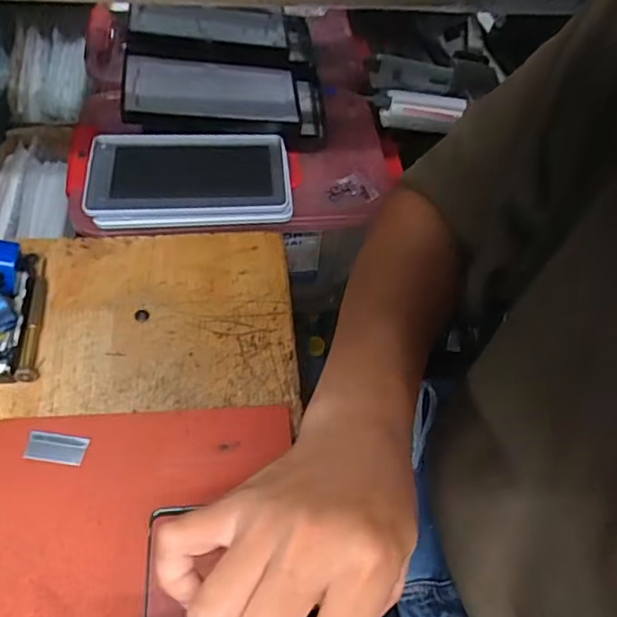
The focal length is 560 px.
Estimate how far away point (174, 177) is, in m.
0.53
